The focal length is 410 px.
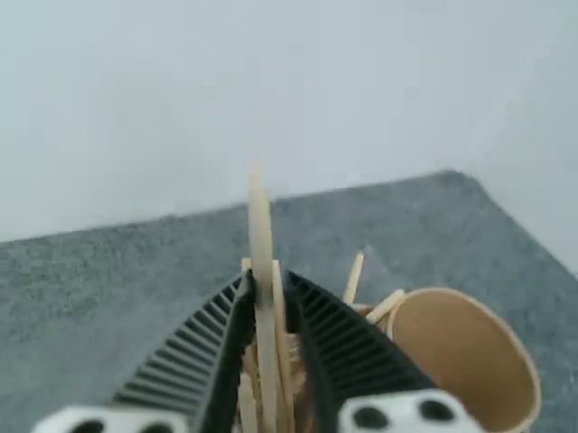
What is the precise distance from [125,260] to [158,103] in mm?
158

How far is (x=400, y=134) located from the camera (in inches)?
21.23

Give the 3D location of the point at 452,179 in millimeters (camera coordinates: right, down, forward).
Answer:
(269, -63, 670)

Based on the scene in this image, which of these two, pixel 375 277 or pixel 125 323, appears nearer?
pixel 125 323

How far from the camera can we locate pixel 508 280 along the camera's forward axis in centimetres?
52.1

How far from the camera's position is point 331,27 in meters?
0.376

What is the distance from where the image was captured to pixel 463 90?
53.6 cm

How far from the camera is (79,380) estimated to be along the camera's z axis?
1.034 ft

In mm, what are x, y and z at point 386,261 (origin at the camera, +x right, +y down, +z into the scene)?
(119, 53, 493)

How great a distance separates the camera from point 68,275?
0.377 metres

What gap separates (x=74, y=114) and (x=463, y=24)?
407 millimetres

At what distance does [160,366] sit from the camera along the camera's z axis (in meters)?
0.088

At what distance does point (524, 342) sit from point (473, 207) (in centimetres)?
23.2

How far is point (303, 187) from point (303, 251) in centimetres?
9.1

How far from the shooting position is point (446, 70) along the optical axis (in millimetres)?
492

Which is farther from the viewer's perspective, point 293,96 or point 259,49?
point 293,96

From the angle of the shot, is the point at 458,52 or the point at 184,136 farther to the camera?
the point at 458,52
